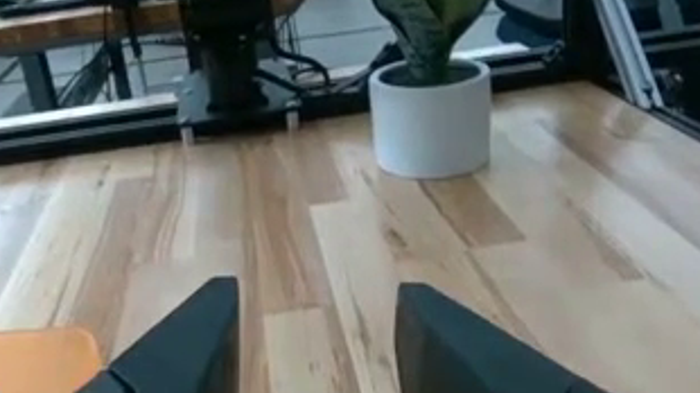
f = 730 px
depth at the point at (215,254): 53.2 cm
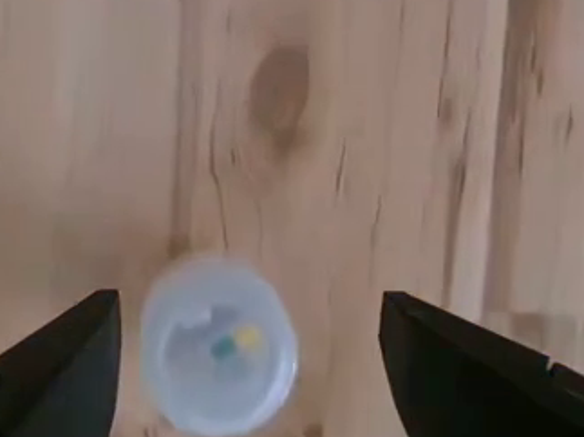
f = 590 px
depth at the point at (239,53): 17.0 cm
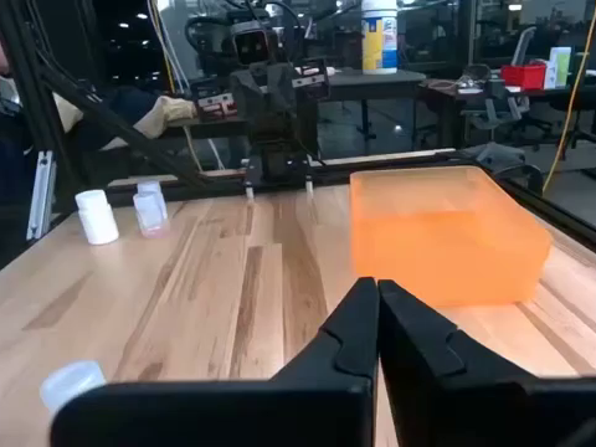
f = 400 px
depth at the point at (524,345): 31.6 cm
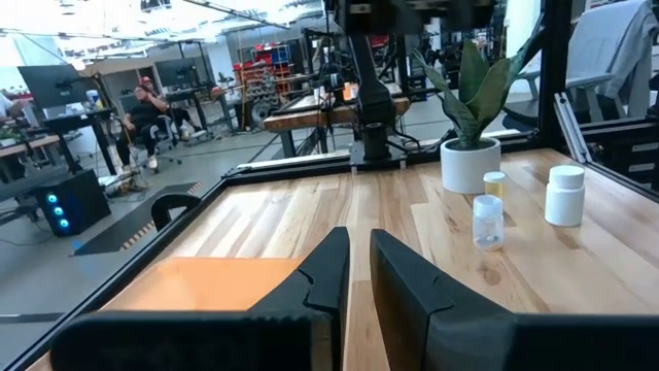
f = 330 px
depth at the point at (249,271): 36.4 cm
